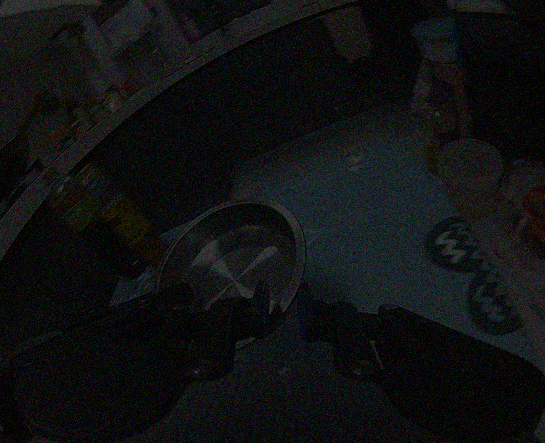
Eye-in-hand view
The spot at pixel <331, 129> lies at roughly 148 centimeters from the camera.
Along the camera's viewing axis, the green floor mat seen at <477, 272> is 20 centimeters out.
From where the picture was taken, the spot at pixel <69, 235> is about 51 centimeters away.
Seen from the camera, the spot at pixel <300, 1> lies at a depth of 138 centimeters.
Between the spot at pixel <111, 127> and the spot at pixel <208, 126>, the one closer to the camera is the spot at pixel <111, 127>.
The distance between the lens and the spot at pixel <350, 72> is 125 centimeters.
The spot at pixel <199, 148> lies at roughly 136 centimeters from the camera.
